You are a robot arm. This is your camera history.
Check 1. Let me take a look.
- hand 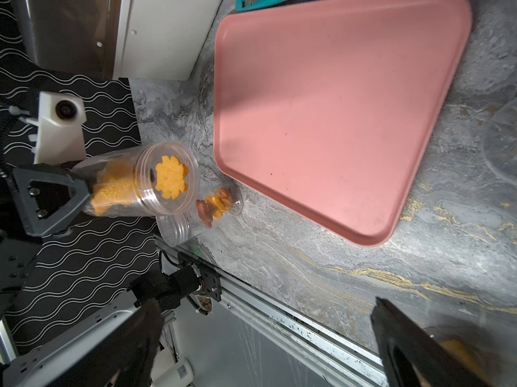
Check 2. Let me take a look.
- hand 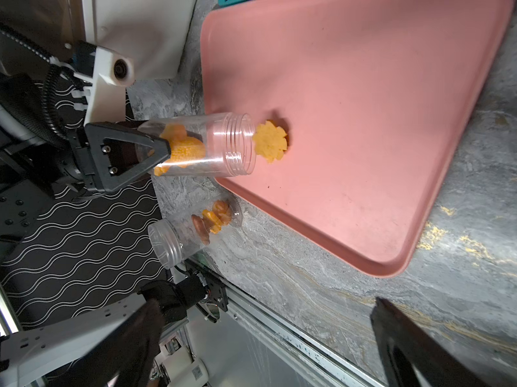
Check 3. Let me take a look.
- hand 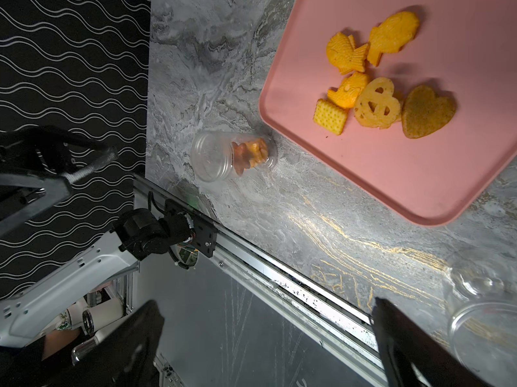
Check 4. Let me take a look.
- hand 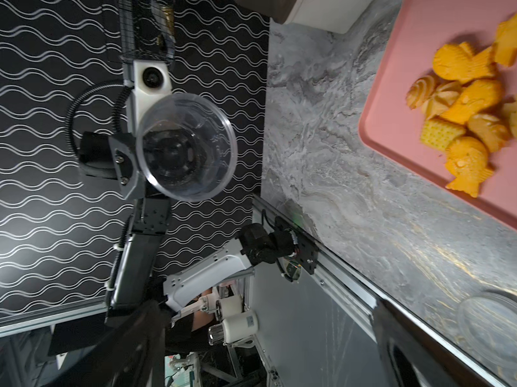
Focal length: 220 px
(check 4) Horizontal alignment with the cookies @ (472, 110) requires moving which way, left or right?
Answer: right
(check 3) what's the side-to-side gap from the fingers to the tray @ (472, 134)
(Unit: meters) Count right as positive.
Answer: +0.209
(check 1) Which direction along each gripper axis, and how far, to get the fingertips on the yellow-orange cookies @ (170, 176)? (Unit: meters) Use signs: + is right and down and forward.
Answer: -0.095, -0.006, +0.127
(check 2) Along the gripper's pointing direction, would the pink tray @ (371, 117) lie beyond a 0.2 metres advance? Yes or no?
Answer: No
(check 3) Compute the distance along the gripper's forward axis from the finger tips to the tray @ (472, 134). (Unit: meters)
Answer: 0.164
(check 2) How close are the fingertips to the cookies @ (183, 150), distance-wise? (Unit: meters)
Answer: 0.186
